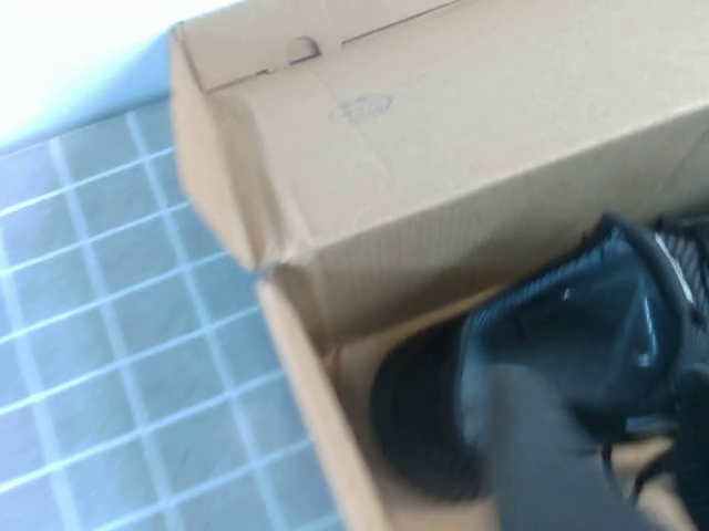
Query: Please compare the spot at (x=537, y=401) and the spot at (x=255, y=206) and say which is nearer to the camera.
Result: The spot at (x=537, y=401).
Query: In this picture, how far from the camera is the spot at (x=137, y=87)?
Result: 16.4 in.
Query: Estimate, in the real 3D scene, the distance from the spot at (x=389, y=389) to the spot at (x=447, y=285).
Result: 2.4 in.
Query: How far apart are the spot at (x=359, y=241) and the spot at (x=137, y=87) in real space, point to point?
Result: 9.4 in.
